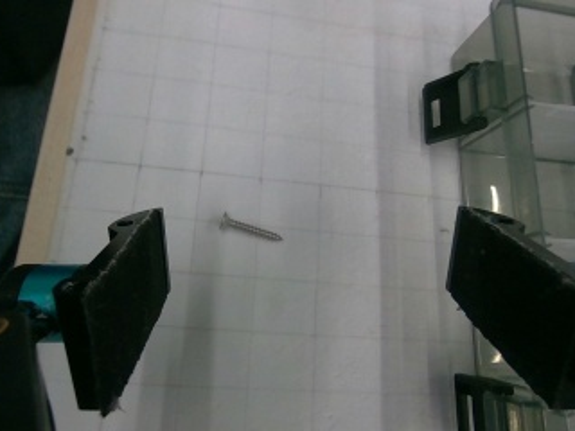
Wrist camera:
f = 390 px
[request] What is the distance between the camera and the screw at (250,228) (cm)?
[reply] approx. 14.8 centimeters
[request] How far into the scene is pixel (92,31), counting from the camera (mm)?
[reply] approx. 157 millimeters
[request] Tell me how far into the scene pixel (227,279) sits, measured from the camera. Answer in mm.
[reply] approx. 142 millimeters
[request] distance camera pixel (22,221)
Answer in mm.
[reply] approx. 261 millimeters
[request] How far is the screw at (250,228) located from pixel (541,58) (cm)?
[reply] approx. 15.8 centimeters
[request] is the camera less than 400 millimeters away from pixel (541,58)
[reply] yes
